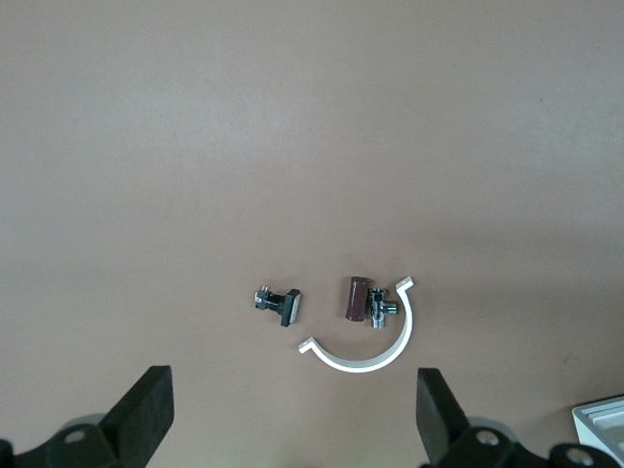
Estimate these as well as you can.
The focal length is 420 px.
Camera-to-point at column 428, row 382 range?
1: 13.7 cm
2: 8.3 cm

1: 13.7 cm

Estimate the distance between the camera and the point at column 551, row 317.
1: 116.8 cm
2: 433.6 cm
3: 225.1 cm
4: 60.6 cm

4: 60.6 cm

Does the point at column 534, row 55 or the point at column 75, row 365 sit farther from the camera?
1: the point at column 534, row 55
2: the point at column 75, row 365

2: the point at column 75, row 365

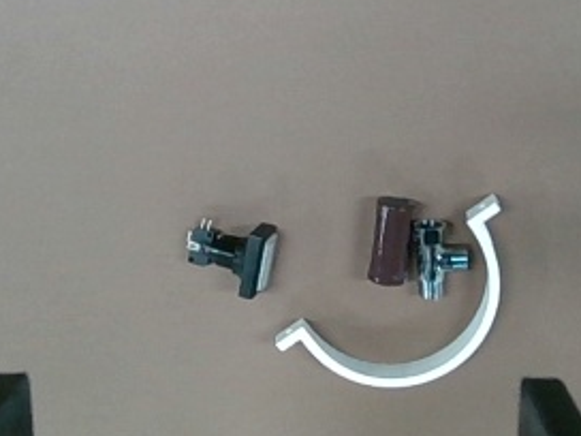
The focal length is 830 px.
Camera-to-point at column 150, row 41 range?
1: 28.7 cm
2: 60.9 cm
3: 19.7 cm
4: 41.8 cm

2: 60.9 cm

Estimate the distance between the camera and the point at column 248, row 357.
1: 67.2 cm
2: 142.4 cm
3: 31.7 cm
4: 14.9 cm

1: 67.2 cm

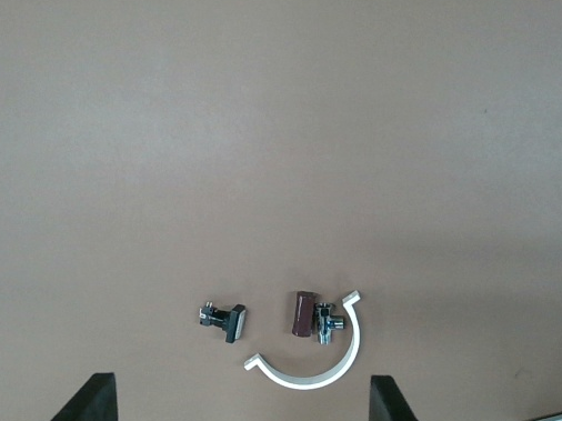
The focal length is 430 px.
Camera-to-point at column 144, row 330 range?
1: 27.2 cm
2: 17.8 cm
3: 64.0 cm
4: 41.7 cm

3: 64.0 cm

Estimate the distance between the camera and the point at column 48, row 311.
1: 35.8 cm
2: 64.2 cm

2: 64.2 cm

